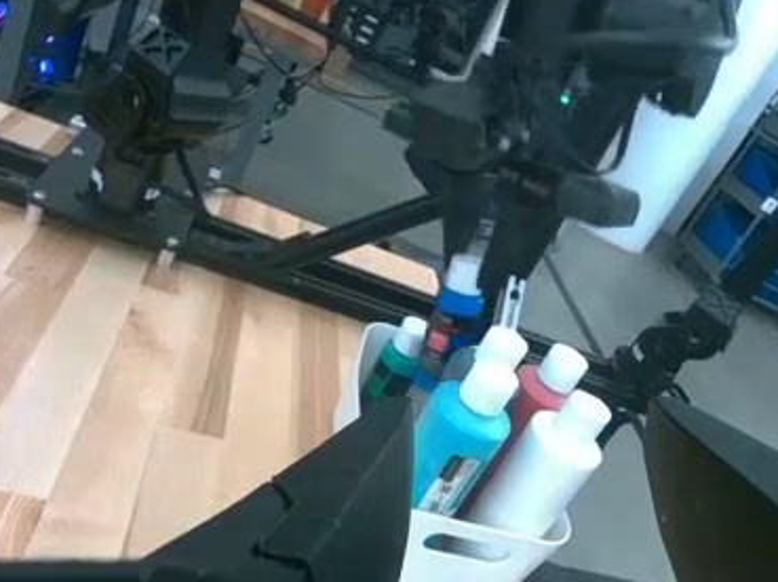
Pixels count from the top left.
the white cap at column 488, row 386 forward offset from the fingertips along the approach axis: 24.8 centimeters
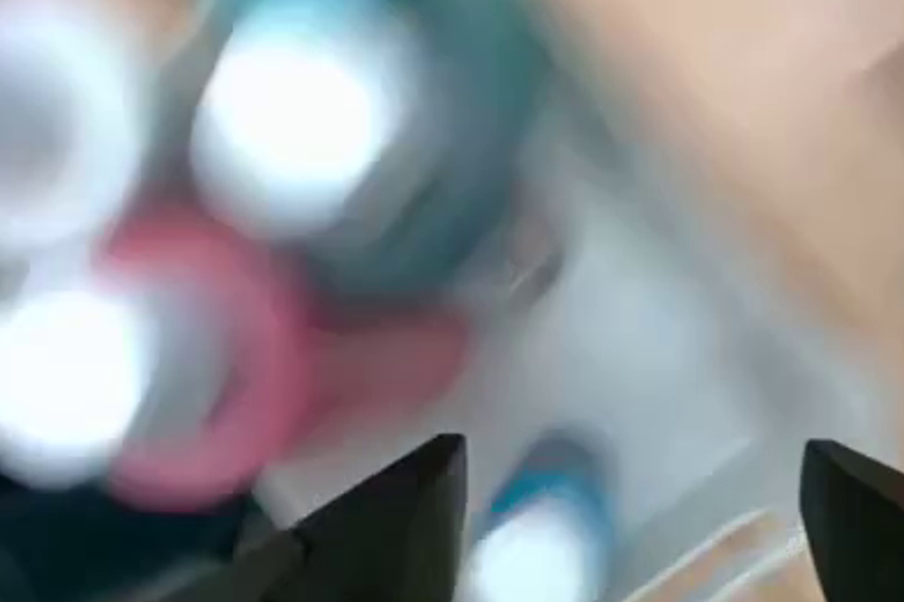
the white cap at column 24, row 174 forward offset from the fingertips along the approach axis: 3.1 centimeters
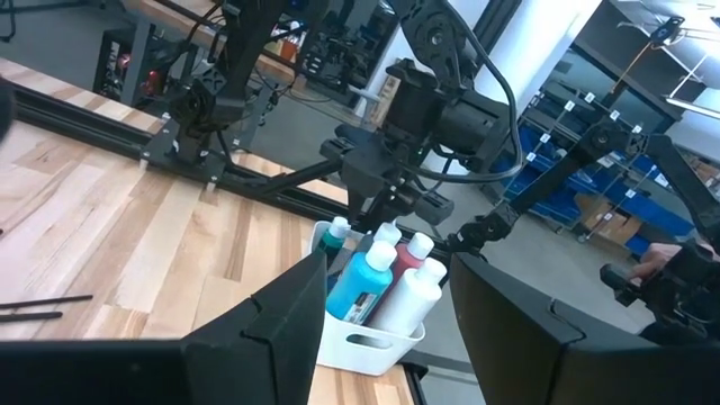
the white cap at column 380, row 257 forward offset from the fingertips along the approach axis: 24.5 centimeters
